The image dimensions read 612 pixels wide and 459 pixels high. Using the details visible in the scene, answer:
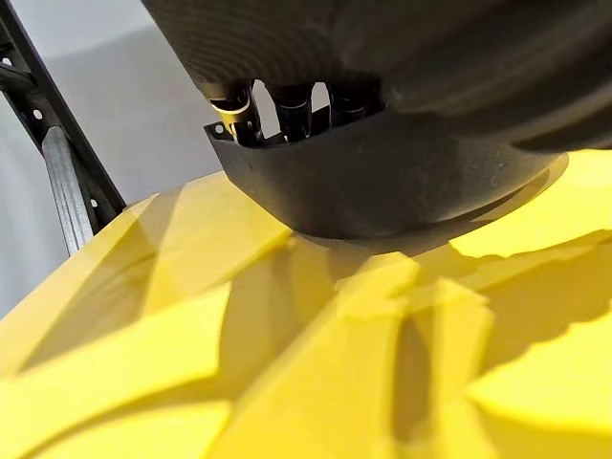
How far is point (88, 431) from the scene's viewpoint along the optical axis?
0.254 feet

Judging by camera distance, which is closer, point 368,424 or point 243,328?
point 368,424

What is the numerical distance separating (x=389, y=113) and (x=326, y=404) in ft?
0.238

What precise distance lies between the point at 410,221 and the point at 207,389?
82 millimetres

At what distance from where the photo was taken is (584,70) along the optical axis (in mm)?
48

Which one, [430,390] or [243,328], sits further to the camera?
[243,328]

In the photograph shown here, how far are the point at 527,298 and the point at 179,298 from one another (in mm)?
116

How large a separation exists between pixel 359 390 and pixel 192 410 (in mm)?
42

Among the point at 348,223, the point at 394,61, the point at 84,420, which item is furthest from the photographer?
the point at 348,223

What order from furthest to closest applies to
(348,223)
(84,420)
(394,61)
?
(348,223) > (84,420) > (394,61)

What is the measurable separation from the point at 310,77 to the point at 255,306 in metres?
0.070

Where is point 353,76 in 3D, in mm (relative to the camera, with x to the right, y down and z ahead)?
(9, -39, 68)

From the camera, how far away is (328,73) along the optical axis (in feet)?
0.223

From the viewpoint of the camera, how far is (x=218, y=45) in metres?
0.067

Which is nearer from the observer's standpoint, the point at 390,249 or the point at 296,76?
the point at 296,76

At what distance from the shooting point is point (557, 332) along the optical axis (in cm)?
6.7

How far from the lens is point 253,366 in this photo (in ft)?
0.266

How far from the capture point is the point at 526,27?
0.045 m

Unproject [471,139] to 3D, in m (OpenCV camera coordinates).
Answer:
(0.040, -0.027, 0.075)

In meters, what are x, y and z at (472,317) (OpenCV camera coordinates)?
(0.040, 0.018, 0.075)

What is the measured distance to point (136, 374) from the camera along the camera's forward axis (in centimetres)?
9.0

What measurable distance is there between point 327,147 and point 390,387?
65mm

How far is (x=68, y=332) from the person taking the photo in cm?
12.0
